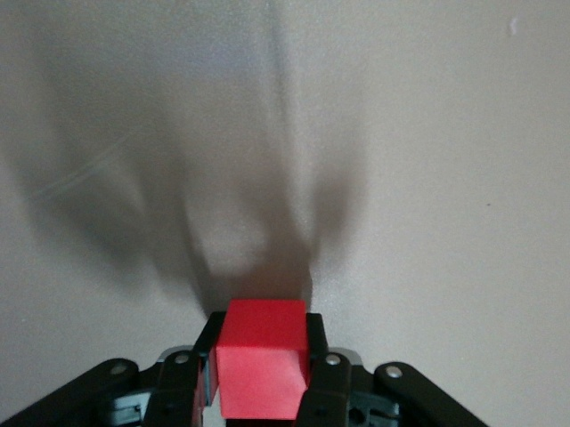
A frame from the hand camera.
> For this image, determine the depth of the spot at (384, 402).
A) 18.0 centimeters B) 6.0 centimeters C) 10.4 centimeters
C
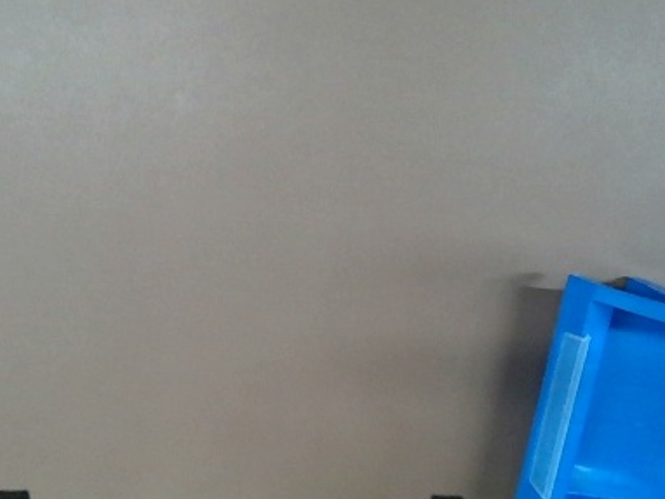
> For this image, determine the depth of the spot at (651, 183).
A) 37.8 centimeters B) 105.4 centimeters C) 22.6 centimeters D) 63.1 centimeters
D
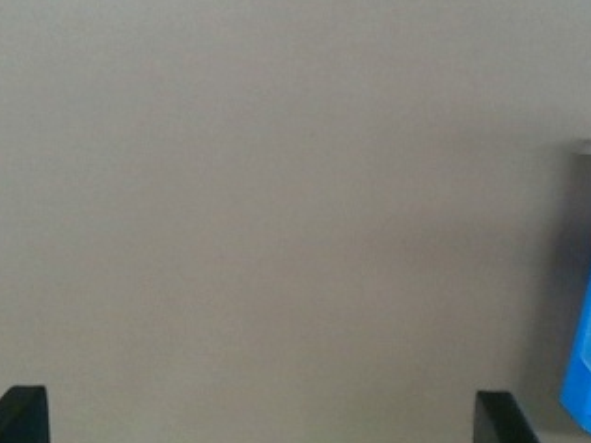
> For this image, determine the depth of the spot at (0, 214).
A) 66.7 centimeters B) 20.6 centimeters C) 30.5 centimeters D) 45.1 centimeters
A
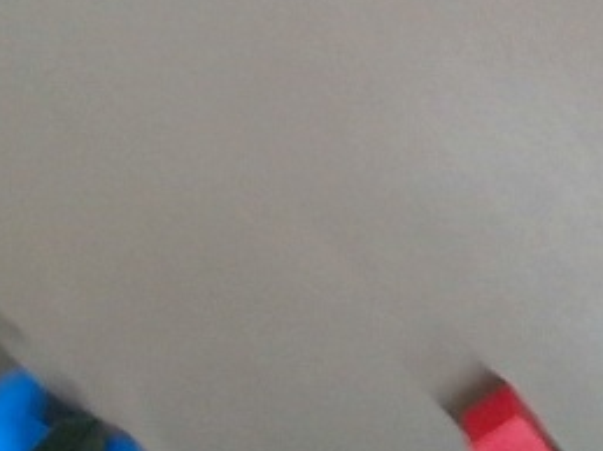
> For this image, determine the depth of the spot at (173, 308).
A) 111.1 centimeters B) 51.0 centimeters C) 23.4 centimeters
B
